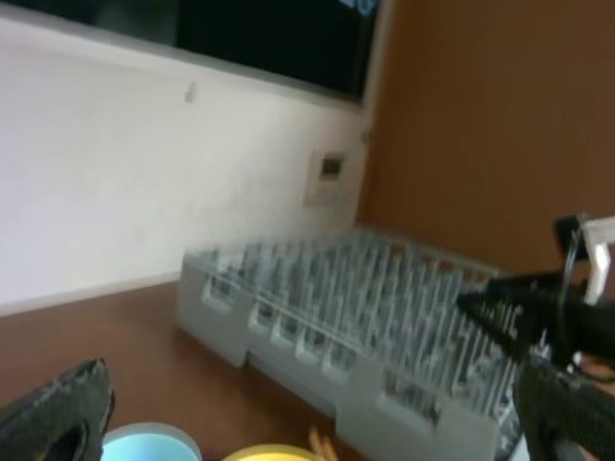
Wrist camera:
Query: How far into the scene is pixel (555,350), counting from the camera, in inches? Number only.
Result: 13.8
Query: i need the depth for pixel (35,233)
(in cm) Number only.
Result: 58.4
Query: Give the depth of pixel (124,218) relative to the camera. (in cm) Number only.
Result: 67.8
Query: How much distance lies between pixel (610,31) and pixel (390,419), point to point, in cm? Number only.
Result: 84.3
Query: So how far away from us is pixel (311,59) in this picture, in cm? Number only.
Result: 89.6
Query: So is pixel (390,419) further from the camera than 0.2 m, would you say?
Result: yes
